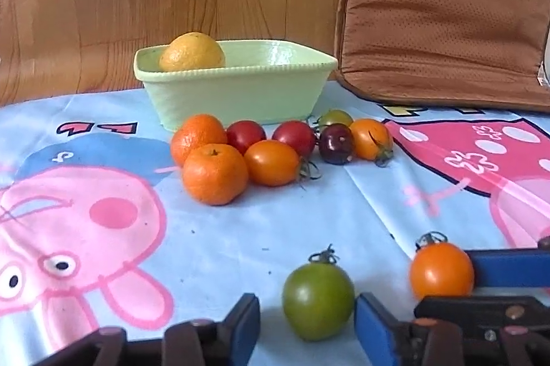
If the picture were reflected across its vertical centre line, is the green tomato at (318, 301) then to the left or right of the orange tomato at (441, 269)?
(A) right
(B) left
(A) right
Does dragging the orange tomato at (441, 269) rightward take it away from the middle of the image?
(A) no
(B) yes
(B) yes
